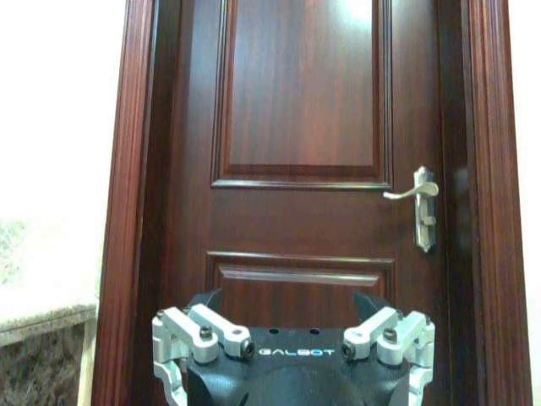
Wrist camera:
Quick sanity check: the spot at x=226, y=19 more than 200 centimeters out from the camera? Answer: no
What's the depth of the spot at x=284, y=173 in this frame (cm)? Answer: Maybe 66.5 centimeters.
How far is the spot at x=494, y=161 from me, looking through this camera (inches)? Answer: That's 19.9 inches.
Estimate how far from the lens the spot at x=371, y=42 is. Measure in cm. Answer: 67.2 centimeters or so.
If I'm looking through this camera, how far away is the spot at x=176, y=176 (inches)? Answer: Roughly 27.3 inches.
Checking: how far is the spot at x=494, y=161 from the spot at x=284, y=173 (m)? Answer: It's about 0.418 meters.
